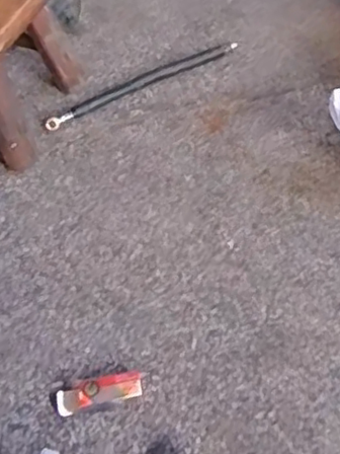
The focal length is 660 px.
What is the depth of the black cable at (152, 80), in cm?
95.9
